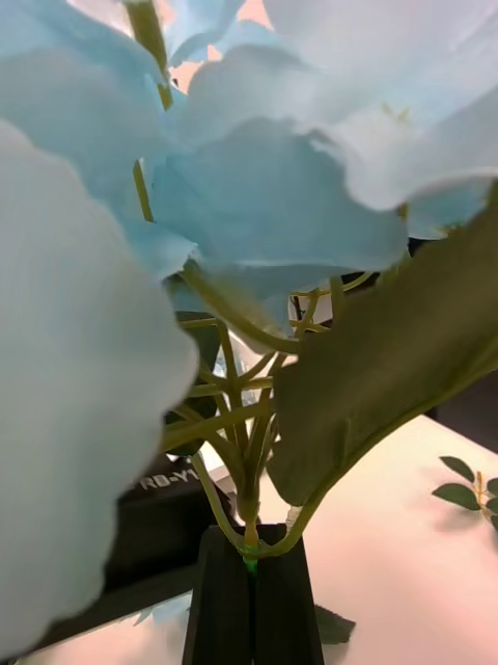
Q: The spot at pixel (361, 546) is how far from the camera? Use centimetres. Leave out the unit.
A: 44
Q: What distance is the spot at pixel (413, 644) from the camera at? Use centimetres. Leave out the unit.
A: 35
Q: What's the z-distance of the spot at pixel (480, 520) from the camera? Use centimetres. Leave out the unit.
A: 44
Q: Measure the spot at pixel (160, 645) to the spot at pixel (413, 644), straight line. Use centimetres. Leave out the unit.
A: 23
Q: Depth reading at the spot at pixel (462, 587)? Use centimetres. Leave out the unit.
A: 38
